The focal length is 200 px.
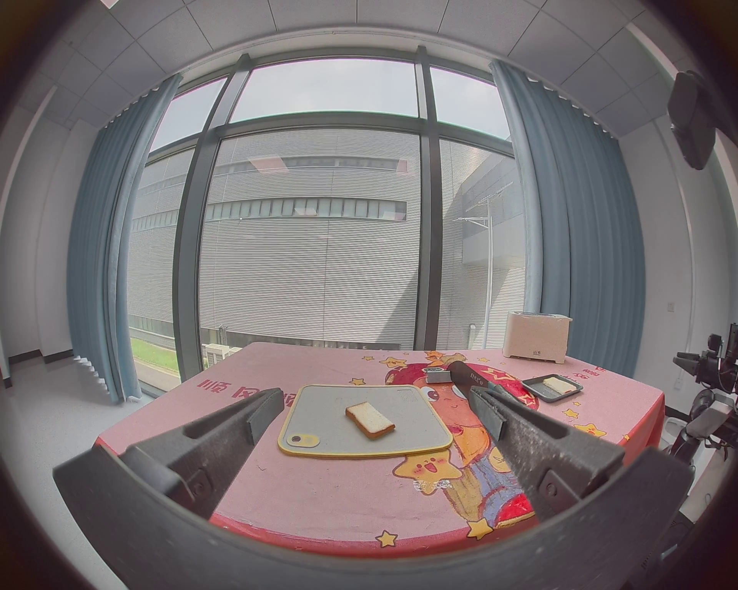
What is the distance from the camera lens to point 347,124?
980 mm

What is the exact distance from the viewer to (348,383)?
1.424ft

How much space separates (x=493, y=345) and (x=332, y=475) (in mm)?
1186

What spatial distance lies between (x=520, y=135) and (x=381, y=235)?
3.660ft

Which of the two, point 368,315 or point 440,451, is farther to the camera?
point 368,315

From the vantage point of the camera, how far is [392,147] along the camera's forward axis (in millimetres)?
1012

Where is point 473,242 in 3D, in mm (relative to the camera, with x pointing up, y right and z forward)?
(297, 585, 1031)

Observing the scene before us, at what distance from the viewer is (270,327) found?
1.068 m

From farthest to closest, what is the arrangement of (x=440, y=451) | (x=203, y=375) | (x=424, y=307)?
(x=424, y=307) > (x=203, y=375) > (x=440, y=451)

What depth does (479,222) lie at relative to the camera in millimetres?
1025

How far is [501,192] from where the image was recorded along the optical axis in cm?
101.7

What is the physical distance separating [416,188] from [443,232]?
29.9cm

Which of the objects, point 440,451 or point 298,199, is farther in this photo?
point 298,199

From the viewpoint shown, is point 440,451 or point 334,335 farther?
point 334,335

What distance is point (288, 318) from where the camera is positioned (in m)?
1.066

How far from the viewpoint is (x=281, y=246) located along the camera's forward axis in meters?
1.041

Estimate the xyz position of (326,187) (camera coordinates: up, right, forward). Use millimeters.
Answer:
(601, -236, 1025)

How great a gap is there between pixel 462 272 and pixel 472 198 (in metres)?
0.450

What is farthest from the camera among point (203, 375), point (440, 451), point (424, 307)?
point (424, 307)

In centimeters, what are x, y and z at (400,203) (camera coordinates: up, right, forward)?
(50.9, 17.3, 103.8)

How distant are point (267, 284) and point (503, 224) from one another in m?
1.421

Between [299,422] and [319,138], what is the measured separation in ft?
4.505

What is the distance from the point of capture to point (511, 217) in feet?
3.360
